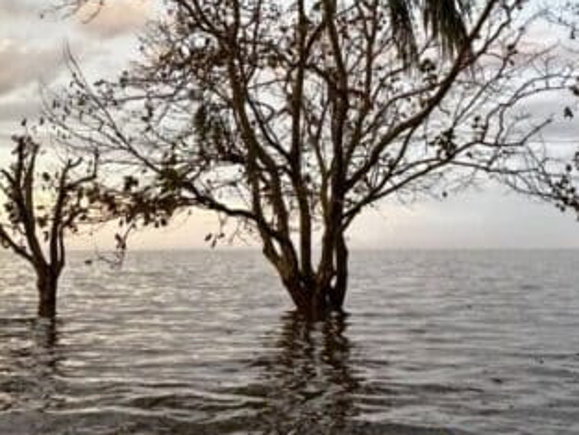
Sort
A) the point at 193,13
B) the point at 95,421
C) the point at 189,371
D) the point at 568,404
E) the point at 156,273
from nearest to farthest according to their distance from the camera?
the point at 95,421 < the point at 568,404 < the point at 189,371 < the point at 193,13 < the point at 156,273

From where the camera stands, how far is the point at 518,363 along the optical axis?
16.1m

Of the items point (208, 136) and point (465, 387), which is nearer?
point (465, 387)

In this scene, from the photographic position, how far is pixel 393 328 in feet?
71.5

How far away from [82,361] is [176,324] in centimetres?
732

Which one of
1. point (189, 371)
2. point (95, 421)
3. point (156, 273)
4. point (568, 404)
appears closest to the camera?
point (95, 421)

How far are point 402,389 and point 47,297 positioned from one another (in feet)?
49.4

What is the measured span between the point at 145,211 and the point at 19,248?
19.0 feet

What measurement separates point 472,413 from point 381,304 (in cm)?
1898

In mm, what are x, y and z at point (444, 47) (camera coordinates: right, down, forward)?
(1962, -2154, 11513)

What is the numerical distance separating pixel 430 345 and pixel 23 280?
3661 cm

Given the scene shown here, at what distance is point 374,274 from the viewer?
57.0 meters

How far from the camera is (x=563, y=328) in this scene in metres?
23.2

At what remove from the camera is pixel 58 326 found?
71.7 feet

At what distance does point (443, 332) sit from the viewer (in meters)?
21.4

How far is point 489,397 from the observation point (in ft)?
40.4

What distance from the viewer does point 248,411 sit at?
1093cm

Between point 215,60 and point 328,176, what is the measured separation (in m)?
4.06

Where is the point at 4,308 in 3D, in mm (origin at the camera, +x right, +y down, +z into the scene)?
(-10001, 3136, 27644)

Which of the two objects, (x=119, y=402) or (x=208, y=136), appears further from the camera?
(x=208, y=136)

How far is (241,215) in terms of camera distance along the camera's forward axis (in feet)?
71.3

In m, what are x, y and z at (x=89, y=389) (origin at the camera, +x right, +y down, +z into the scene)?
(-3.10, 2.67, 12.26)

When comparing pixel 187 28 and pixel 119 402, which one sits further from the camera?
pixel 187 28
